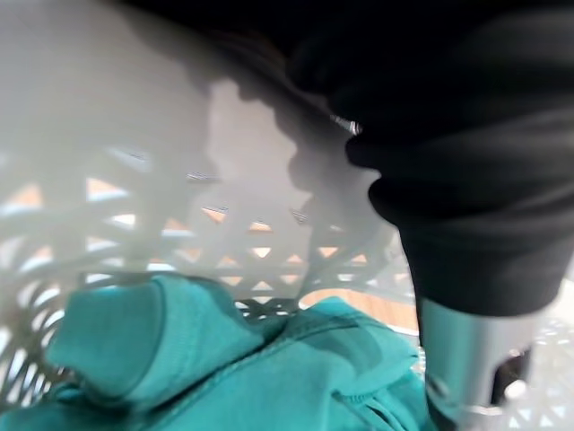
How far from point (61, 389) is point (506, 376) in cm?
10.5

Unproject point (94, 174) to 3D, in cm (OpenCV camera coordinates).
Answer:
(-4.8, -1.4, 6.8)

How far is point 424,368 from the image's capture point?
0.089 metres

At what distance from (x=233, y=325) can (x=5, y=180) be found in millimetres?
66

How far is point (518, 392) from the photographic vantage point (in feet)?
0.223

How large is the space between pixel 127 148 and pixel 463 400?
4.83 inches

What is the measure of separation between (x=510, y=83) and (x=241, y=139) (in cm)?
6.2

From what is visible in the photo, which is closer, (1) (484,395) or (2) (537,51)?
(2) (537,51)

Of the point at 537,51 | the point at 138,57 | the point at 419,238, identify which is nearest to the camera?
the point at 537,51

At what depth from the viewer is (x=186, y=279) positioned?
0.076m

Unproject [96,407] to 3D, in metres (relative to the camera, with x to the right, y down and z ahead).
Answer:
(-0.043, 0.038, 0.061)

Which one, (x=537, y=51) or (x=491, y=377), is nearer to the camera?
(x=537, y=51)

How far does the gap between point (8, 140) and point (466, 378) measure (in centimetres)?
13.9

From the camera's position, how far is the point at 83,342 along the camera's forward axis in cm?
6.2

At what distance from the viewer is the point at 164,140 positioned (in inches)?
3.78

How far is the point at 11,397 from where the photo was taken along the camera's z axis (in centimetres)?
7.3

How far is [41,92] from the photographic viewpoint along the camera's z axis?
0.264 feet

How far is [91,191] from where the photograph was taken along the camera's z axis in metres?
0.069

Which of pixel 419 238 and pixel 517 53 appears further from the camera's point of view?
pixel 419 238

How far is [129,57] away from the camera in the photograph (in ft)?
0.290

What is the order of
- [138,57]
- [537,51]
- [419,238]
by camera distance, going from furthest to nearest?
[138,57]
[419,238]
[537,51]

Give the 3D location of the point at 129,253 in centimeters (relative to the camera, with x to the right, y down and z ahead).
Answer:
(-4.4, 0.6, 7.6)
